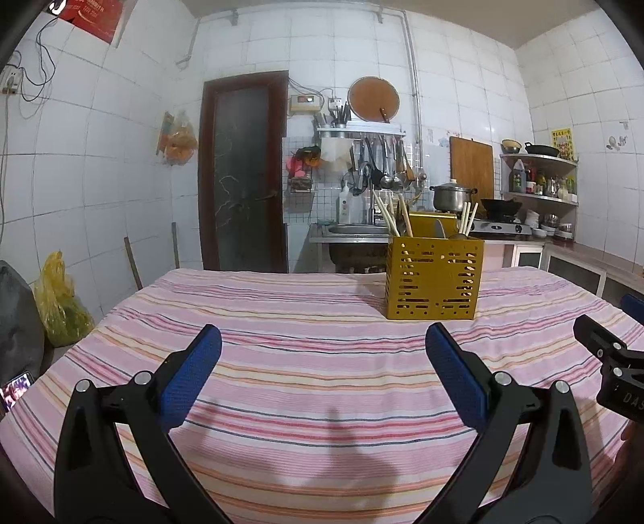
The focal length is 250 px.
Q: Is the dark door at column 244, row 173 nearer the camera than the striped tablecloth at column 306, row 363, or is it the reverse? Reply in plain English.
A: The nearer one is the striped tablecloth.
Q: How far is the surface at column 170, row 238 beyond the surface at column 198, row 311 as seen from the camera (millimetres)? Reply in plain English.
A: About 1256 mm.
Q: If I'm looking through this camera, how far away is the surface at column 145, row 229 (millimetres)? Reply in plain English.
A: Roughly 1297 mm from the viewpoint.
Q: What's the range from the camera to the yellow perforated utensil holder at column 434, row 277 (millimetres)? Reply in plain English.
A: 348 mm or so.
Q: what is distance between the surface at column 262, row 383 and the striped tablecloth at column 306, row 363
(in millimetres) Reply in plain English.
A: Estimated: 58 mm.
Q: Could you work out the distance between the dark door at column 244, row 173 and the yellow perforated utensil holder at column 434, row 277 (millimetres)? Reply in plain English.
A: roughly 1577 mm
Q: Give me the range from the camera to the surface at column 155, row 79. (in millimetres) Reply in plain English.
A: Its depth is about 1096 mm.
